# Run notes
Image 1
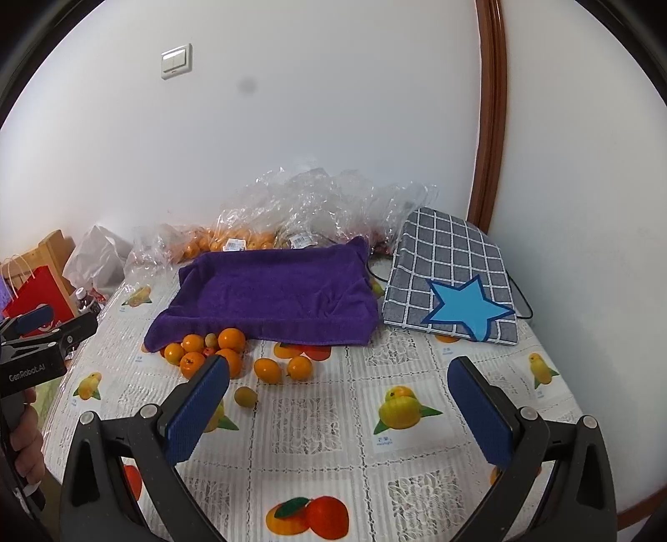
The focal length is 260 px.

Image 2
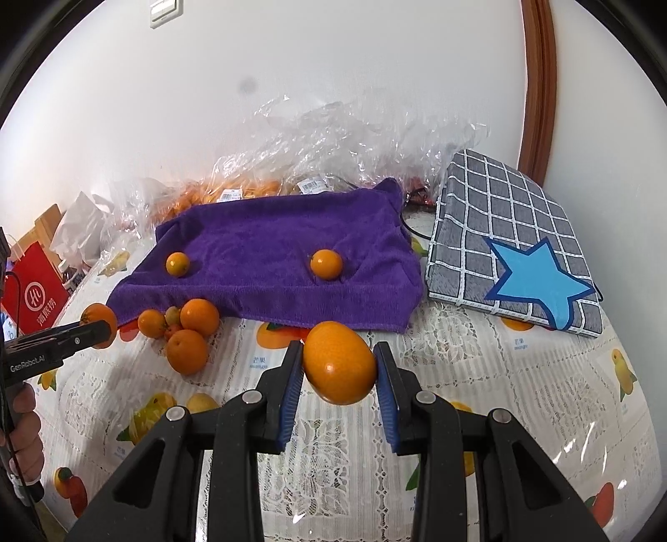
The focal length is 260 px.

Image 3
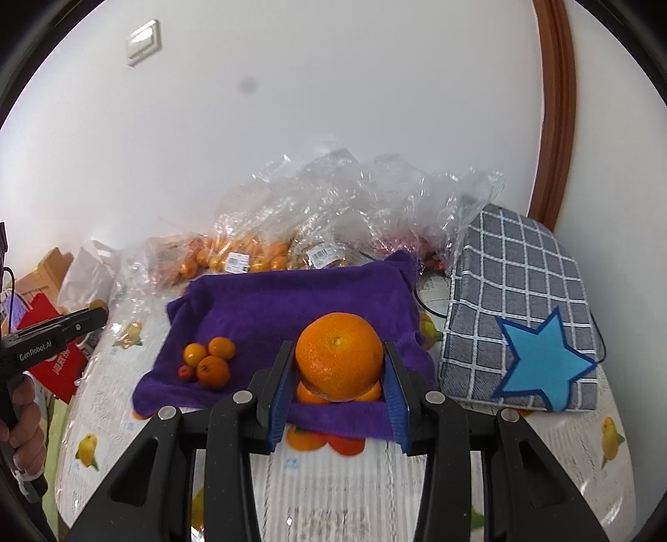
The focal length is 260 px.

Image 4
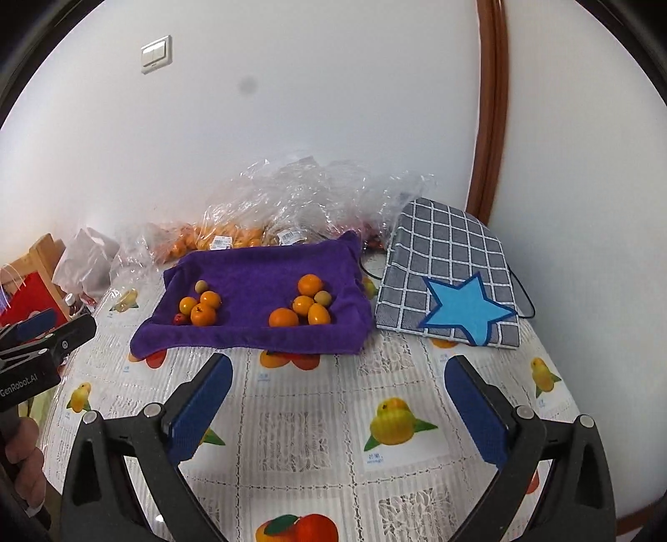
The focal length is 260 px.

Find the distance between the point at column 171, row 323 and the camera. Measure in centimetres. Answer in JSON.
{"estimate_cm": 35.0}

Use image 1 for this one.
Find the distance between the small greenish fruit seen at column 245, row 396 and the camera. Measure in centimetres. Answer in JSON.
{"estimate_cm": 27.3}

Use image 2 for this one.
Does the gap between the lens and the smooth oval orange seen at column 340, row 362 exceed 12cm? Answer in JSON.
{"estimate": false}

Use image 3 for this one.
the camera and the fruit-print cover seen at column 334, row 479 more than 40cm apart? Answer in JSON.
{"estimate": false}

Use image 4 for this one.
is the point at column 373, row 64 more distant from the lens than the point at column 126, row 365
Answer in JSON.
{"estimate": true}

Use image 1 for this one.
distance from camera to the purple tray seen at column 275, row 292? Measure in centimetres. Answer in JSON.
{"estimate_cm": 45.6}

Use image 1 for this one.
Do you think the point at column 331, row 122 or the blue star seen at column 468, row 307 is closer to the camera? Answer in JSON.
{"estimate": "blue star seen at column 468, row 307"}

